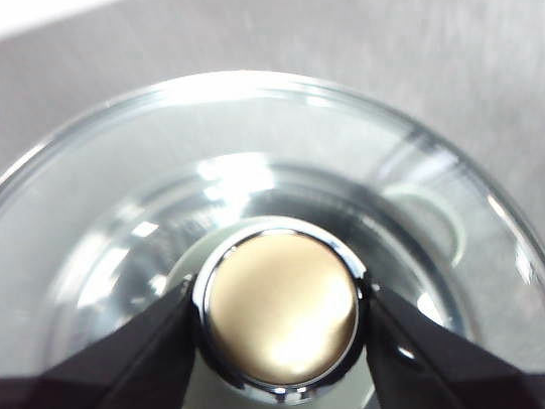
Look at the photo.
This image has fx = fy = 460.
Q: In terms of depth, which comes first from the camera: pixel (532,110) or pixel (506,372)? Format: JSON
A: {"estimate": "pixel (506,372)"}
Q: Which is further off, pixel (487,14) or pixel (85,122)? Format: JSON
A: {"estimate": "pixel (487,14)"}
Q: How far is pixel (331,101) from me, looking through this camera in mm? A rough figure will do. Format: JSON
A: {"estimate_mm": 213}
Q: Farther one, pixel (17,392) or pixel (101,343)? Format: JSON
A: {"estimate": "pixel (101,343)"}
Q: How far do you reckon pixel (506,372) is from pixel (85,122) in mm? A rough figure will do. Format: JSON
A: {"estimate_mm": 173}
